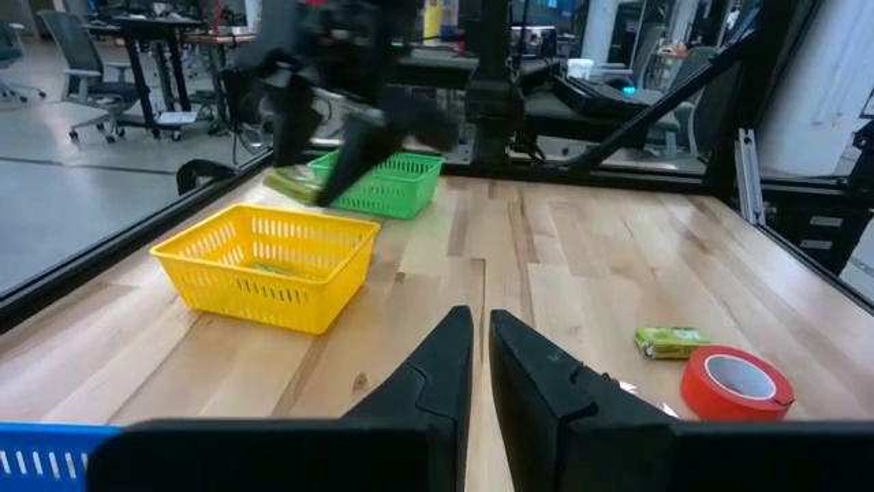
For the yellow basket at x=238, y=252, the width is 6.7 inches.
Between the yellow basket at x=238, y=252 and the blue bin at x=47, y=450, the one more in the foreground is the blue bin.
